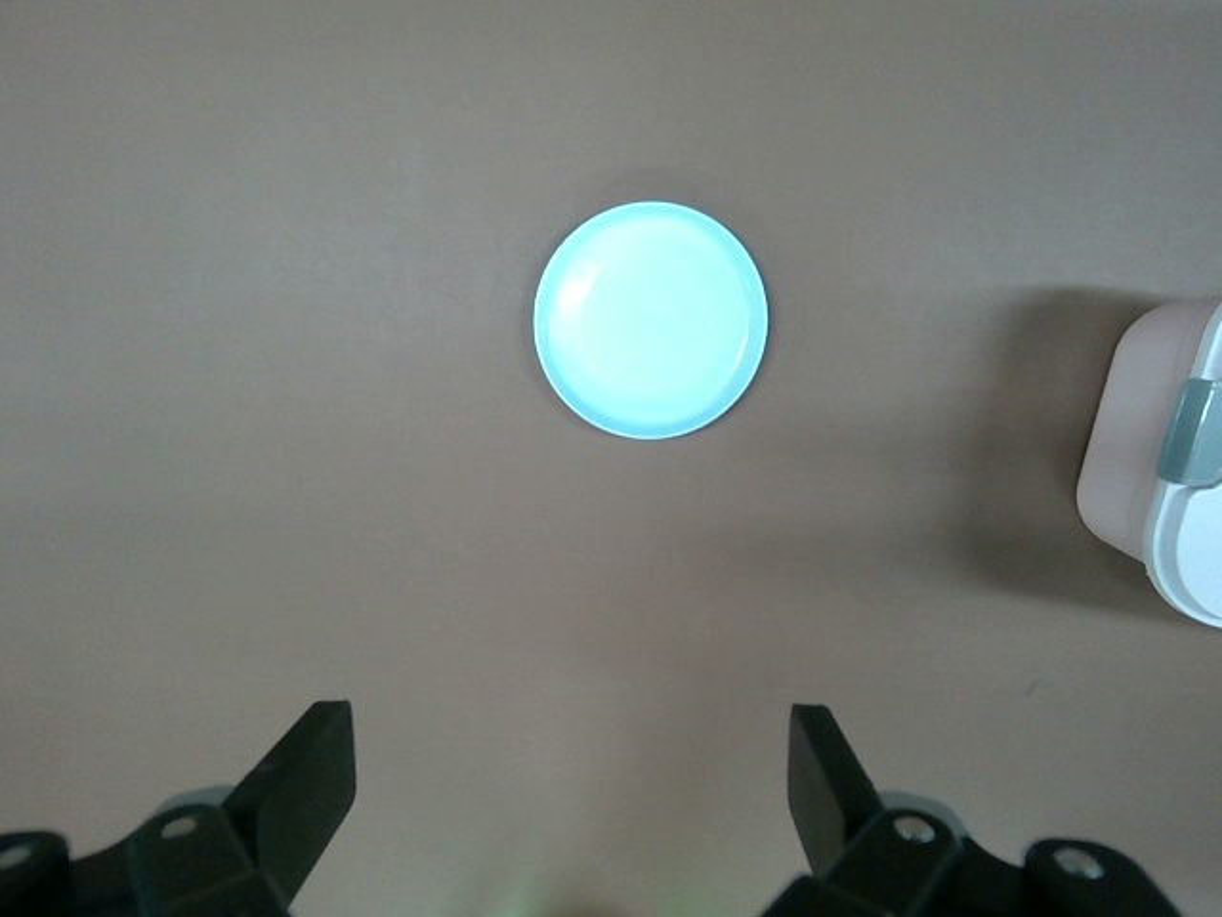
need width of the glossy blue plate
0.18 metres.
